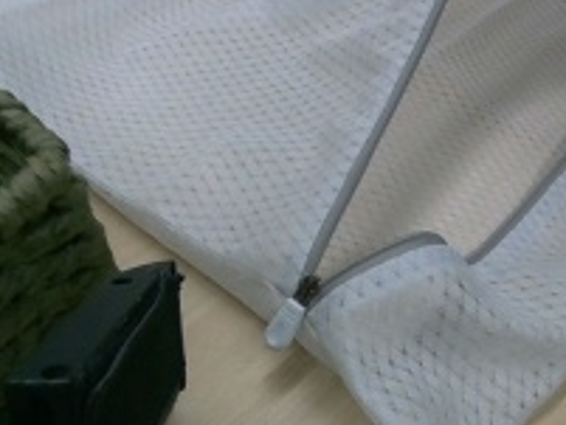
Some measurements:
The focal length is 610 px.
Report the depth value at pixel (550,367).
About 23.0 centimetres.
Which one is farther, camera-wise: pixel (147,316) or pixel (223,49)?
Pixel (223,49).
I want the one farther from the camera, pixel (80,46) or pixel (294,251).
Pixel (80,46).
So how far away from us is pixel (229,153) in this picture?
About 30.1 centimetres.
How far does the camera sit from pixel (18,54)?
About 34.2 centimetres.
